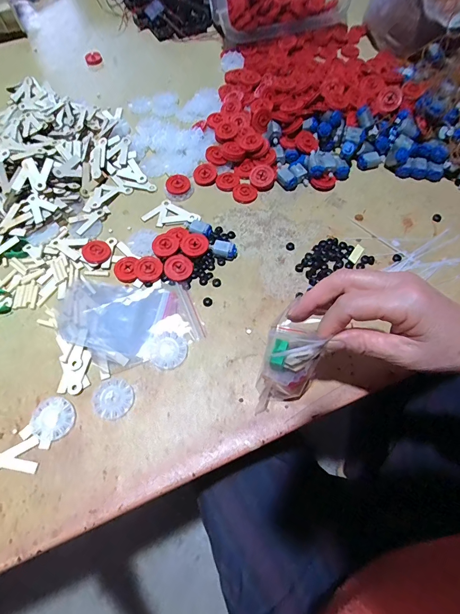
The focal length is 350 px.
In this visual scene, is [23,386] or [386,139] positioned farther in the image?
[386,139]

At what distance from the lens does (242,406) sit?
0.341m

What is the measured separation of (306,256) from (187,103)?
0.333 m

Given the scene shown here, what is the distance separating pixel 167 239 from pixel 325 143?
271 millimetres

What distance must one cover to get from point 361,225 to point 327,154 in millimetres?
117

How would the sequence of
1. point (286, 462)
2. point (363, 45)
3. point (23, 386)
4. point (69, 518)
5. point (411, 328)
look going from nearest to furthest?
point (411, 328) < point (69, 518) < point (23, 386) < point (286, 462) < point (363, 45)

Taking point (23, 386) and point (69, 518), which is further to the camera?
point (23, 386)

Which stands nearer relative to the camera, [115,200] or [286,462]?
[286,462]

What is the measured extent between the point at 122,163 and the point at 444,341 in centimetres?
44.5

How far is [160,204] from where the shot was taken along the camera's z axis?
1.497 feet

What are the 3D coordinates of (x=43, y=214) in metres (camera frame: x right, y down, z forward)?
(-0.231, -0.114, 0.429)

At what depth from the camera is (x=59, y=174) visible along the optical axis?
1.484 ft

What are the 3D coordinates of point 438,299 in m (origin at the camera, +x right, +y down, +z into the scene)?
(0.144, -0.005, 0.240)

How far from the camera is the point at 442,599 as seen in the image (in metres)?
0.231

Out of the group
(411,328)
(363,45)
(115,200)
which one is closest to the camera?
(411,328)

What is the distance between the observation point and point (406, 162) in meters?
0.466

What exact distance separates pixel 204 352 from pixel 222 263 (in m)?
0.113

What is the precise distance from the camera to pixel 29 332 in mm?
383

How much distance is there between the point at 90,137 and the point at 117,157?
2.05 inches

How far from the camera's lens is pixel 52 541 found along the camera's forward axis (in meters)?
0.291

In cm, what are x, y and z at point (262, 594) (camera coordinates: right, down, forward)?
(3.3, 29.8, 36.0)

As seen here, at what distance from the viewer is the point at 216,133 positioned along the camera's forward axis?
0.490 metres

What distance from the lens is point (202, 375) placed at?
1.170ft
